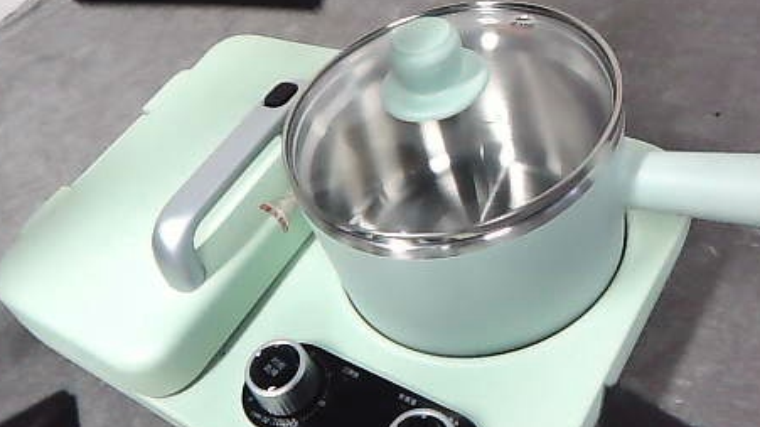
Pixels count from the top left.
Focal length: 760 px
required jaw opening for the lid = 4 inches
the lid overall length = 6 inches
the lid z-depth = 14 inches
